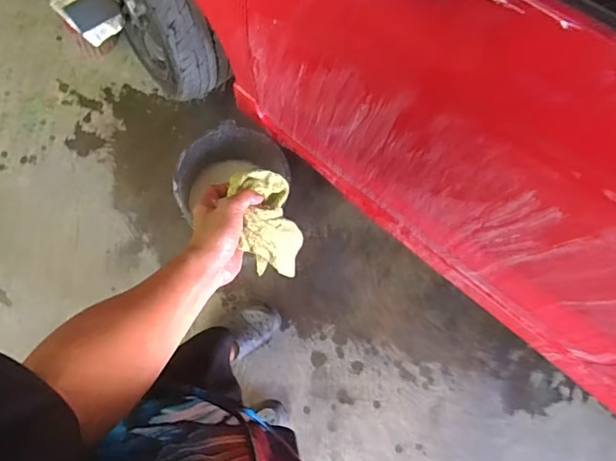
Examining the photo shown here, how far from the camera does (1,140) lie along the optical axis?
1.410 m

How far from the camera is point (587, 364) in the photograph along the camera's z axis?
4.046 feet

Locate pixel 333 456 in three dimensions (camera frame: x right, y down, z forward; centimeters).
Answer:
(7.0, 65.7, 134.2)

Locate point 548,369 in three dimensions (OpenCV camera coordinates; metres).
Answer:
(0.762, 0.442, 1.541)

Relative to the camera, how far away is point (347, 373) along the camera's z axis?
55.54 inches

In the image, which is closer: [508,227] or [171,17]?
[508,227]

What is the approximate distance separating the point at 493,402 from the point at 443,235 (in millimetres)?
653

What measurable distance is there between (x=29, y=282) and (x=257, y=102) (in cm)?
87.8

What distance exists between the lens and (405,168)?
1007 millimetres

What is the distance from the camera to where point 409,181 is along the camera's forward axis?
3.428 feet

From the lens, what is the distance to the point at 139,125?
1.490m

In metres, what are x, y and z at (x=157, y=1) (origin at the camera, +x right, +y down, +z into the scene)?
(-0.360, -0.548, 1.041)

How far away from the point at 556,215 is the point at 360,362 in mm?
789

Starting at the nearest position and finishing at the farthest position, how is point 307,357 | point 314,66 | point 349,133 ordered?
point 314,66 → point 349,133 → point 307,357

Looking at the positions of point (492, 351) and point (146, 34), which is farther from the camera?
point (492, 351)

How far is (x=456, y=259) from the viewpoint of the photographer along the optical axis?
121.4 centimetres

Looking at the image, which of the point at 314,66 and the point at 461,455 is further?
the point at 461,455

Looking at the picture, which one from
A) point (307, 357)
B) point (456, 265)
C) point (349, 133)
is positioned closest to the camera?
point (349, 133)

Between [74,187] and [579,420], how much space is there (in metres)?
1.754

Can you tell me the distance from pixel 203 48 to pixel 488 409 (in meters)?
1.357

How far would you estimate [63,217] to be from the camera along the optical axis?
138.5cm

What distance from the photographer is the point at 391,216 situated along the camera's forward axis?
125.7 centimetres

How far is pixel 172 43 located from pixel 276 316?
2.617 feet
